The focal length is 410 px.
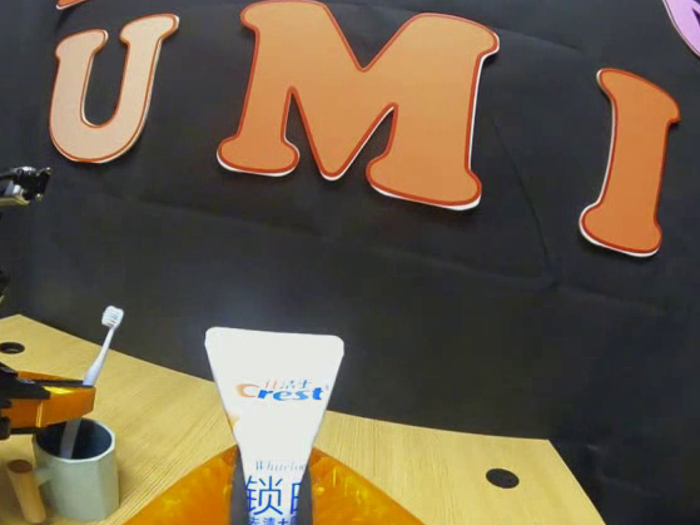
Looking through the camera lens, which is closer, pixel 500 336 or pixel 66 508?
pixel 66 508

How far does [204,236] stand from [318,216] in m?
0.18

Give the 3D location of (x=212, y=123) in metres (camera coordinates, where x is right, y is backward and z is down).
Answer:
(-0.198, -0.546, -0.242)

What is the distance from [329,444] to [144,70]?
74.1cm

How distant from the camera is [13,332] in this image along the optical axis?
23.09 inches

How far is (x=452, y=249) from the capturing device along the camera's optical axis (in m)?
0.52

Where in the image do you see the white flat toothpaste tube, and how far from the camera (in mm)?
(272, 405), 135 mm

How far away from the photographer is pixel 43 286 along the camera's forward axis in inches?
25.91

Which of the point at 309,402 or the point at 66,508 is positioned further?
the point at 66,508

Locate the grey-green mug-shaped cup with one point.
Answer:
[82, 467]

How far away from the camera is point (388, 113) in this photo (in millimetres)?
498

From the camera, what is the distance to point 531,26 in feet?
1.47

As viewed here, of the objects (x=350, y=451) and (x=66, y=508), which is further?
(x=350, y=451)

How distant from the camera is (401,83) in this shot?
1.595ft

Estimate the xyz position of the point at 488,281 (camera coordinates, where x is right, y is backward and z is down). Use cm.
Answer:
(19.0, -52.2, 2.7)

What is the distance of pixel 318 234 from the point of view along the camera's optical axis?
55.3 centimetres

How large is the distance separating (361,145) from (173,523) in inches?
19.93

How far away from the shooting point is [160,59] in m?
0.54

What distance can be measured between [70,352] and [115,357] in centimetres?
9.0
